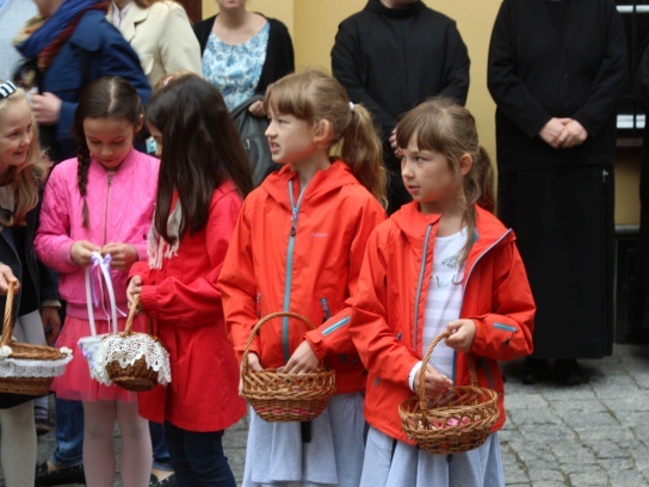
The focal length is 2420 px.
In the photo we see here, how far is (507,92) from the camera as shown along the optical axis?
1305 centimetres

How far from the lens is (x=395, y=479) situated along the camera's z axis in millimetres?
7410

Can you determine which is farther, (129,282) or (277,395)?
(129,282)

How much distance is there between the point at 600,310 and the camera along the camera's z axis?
13.2m

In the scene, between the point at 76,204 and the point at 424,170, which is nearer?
the point at 424,170

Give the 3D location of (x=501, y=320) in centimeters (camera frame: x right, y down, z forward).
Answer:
(53, 23, 725)

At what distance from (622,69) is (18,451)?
502 cm

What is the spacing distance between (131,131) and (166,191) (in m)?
0.65

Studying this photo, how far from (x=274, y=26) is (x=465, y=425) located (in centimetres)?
598

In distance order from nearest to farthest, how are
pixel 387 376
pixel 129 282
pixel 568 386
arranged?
1. pixel 387 376
2. pixel 129 282
3. pixel 568 386

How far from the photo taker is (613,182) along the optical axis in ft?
43.7

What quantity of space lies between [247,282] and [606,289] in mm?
5500

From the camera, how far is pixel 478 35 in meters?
14.7

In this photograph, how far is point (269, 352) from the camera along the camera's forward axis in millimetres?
7981

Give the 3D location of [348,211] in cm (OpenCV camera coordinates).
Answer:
(8, -10, 793)

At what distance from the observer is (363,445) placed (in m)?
8.08

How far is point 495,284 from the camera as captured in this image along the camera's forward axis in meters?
7.47

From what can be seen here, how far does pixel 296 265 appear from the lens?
25.9 ft

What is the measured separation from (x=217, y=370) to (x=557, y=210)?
4.90 metres

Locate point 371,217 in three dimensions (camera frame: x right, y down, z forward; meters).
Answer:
(0.15, -0.08, 7.97)

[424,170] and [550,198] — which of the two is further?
[550,198]

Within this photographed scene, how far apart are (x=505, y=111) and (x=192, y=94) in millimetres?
4732

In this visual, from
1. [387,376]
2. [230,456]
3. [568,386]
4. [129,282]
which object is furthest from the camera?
[568,386]
